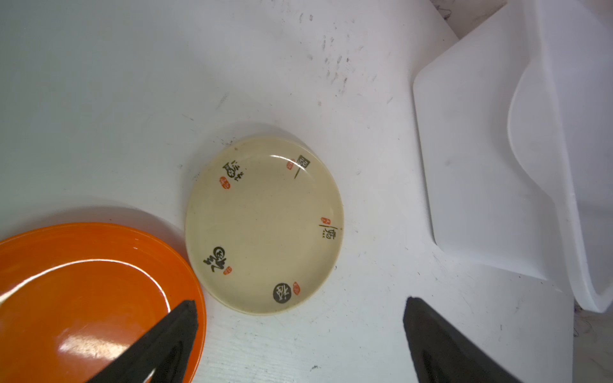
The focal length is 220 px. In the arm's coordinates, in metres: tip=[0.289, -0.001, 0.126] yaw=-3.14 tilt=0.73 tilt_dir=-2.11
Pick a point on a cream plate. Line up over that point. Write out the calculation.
Cream plate: pixel (265, 218)
Going straight down, the gripper lands at: (247, 265)
Offset right in the image: about 0.016 m
Offset up in the image: about 0.040 m
Image right, in the arm's axes = (cos(yaw), sin(yaw)) = (cos(-3.14), sin(-3.14)) = (-1.000, -0.002)
Image up, in the arm's axes = (-sin(yaw), cos(yaw)) = (0.002, -1.000)
Move = offset right * image right + offset up * image up = 0.016 * (-1.000, -0.002) + 0.040 * (0.002, -1.000) = (-0.016, -0.040) m
New position = tip + move = (0.289, -0.001) + (-0.016, -0.040) = (0.273, -0.041) m
Length of the move = sqrt((-0.016)^2 + (-0.040)^2) = 0.043 m
Already lined up (within 0.02 m)? 0.043 >= 0.02, so no
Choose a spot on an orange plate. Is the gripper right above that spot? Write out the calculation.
Orange plate: pixel (92, 281)
Going straight down, the gripper lands at: (247, 265)
Offset right in the image: about -0.106 m
Offset up in the image: about 0.000 m
Image right, in the arm's axes = (cos(yaw), sin(yaw)) = (cos(-3.14), sin(-3.14)) = (-1.000, -0.002)
Image up, in the arm's axes = (-sin(yaw), cos(yaw)) = (0.002, -1.000)
Move = offset right * image right + offset up * image up = -0.106 * (-1.000, -0.002) + 0.000 * (0.002, -1.000) = (0.106, 0.000) m
New position = tip + move = (0.289, -0.001) + (0.106, 0.000) = (0.395, -0.001) m
Length of the move = sqrt(0.106^2 + 0.000^2) = 0.106 m
Lined up (within 0.02 m)? 0.106 >= 0.02, so no
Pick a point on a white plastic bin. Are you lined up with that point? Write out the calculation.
White plastic bin: pixel (514, 96)
Going straight down, the gripper lands at: (247, 265)
Offset right in the image: about 0.219 m
Offset up in the image: about 0.145 m
Image right, in the arm's axes = (cos(yaw), sin(yaw)) = (cos(-3.14), sin(-3.14)) = (-1.000, -0.002)
Image up, in the arm's axes = (-sin(yaw), cos(yaw)) = (0.002, -1.000)
Move = offset right * image right + offset up * image up = 0.219 * (-1.000, -0.002) + 0.145 * (0.002, -1.000) = (-0.219, -0.145) m
New position = tip + move = (0.289, -0.001) + (-0.219, -0.145) = (0.070, -0.146) m
Length of the move = sqrt((-0.219)^2 + (-0.145)^2) = 0.263 m
Lined up (within 0.02 m)? 0.263 >= 0.02, so no
